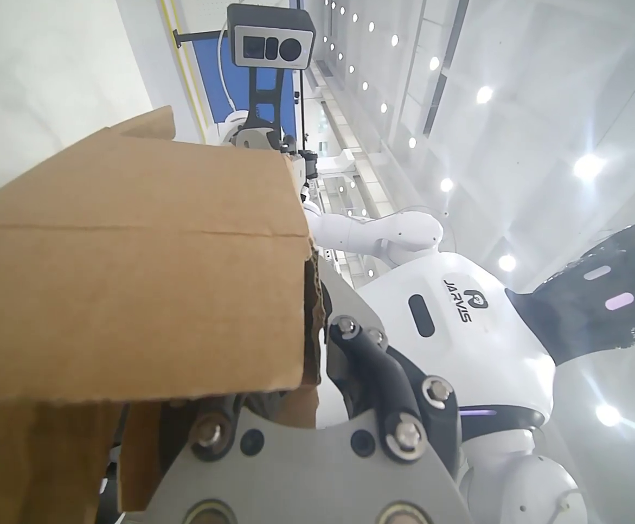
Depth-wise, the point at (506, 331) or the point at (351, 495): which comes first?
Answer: The point at (351, 495)
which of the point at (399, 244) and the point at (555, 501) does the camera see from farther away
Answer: The point at (399, 244)
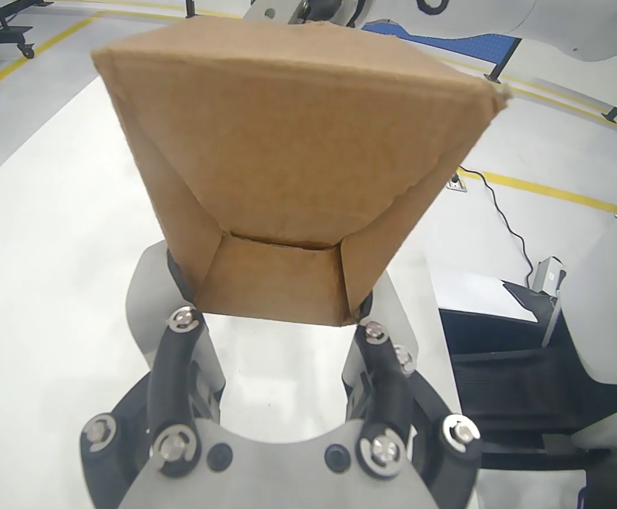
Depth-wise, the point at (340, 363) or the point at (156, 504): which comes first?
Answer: The point at (156, 504)
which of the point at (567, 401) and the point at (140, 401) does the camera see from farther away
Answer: The point at (567, 401)
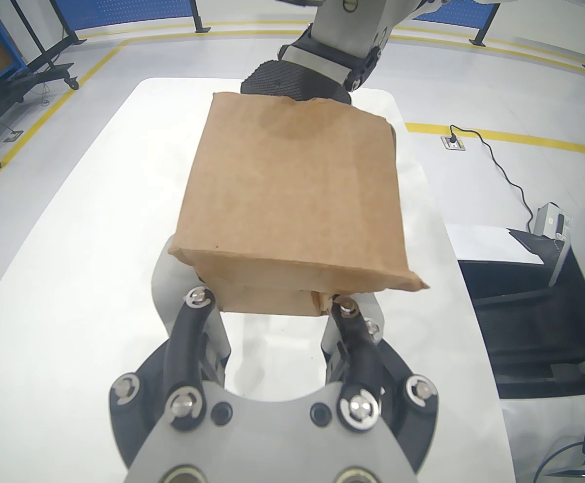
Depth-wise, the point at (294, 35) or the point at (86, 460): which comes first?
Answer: The point at (86, 460)
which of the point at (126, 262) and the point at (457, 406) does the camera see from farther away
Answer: The point at (126, 262)
